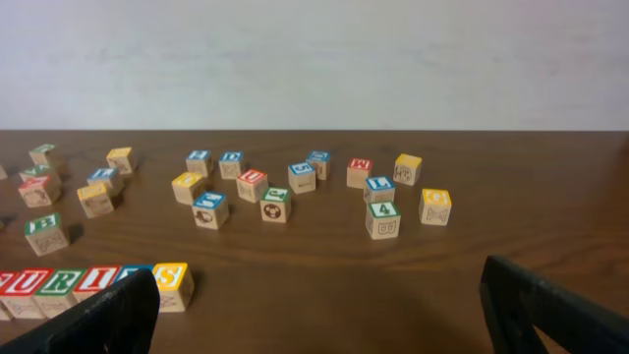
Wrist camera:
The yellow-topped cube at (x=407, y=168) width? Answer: I'd put it at 0.034 metres.
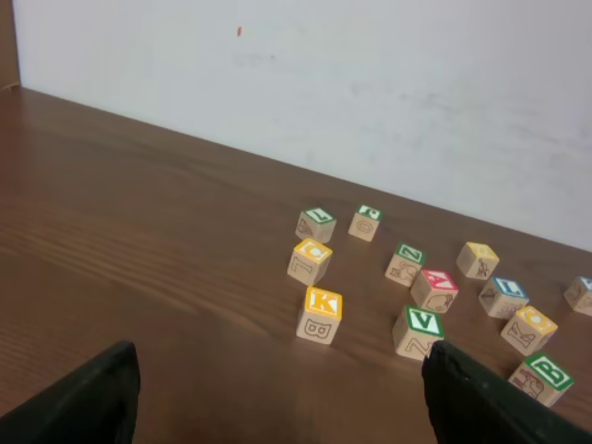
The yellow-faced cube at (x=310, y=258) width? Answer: I'd put it at 0.035 metres.
